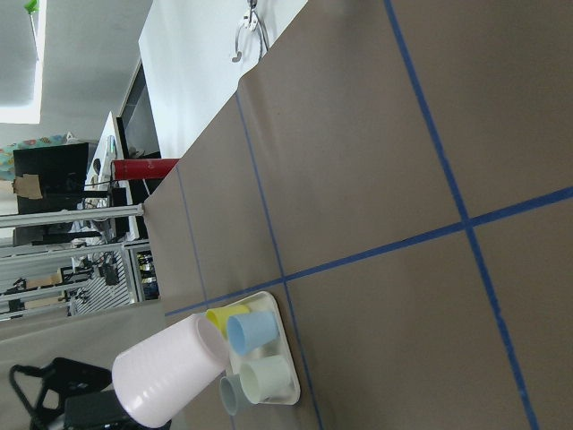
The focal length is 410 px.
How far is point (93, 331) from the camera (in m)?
1.771
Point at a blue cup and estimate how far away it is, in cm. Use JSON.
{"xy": [252, 331], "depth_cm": 76.9}
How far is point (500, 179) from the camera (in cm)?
42.7
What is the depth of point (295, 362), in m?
0.780
